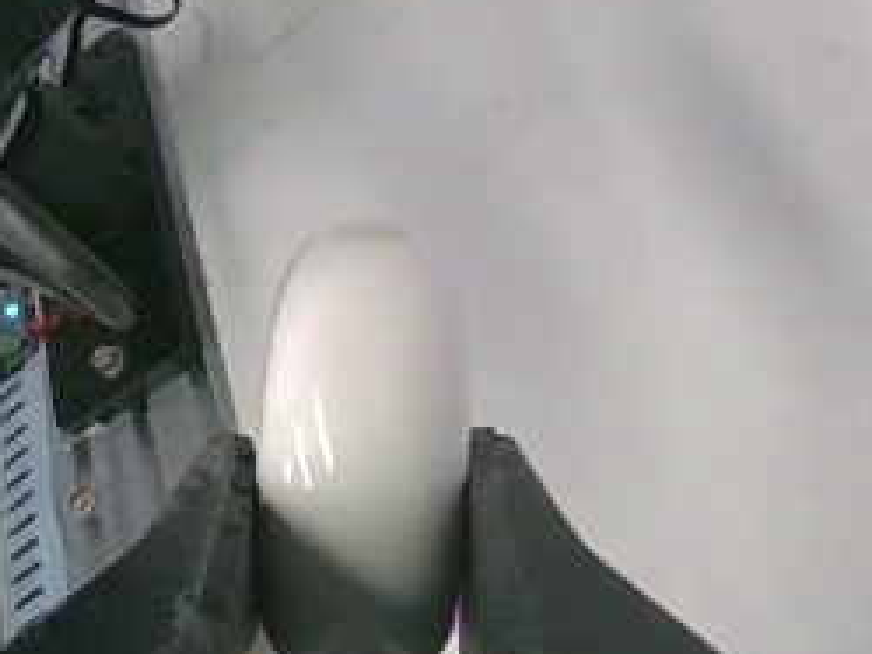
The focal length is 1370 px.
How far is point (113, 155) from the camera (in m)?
0.564
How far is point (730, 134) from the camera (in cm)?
42.1
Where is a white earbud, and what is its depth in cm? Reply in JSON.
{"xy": [362, 428], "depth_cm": 12.2}
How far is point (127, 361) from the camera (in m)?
0.532
